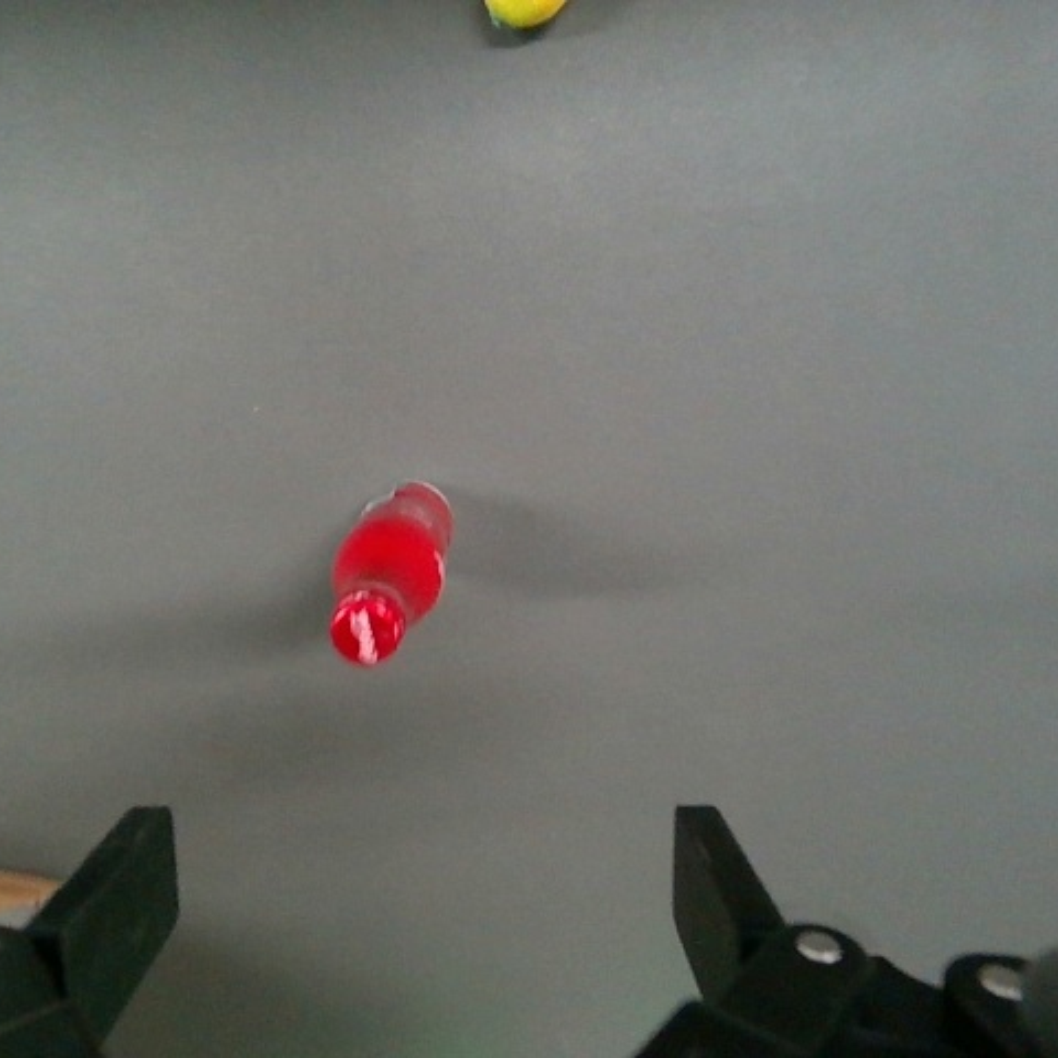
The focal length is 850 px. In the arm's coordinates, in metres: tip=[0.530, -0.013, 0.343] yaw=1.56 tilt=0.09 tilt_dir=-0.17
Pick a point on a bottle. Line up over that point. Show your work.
Bottle: pixel (391, 567)
Spot straight below the gripper: (462, 494)
Gap right in the image ≈ -0.026 m
Gap up in the image ≈ -0.005 m
Image right, in the arm's axes = (cos(yaw), sin(yaw)) = (cos(1.56), sin(1.56)) = (0.011, 1.000)
Image up, in the arm's axes = (-sin(yaw), cos(yaw)) = (-1.000, 0.011)
Move = gap right * image right + gap up * image up = -0.026 * (0.011, 1.000) + (-0.005) * (-1.000, 0.011) = (0.005, -0.026) m
Goal = tip + move = (0.530, -0.013) + (0.005, -0.026) = (0.535, -0.039) m
Length of the move = sqrt(0.005^2 + (-0.026)^2) = 0.026 m
Already lined up (within 0.02 m)? 0.026 >= 0.02, so no
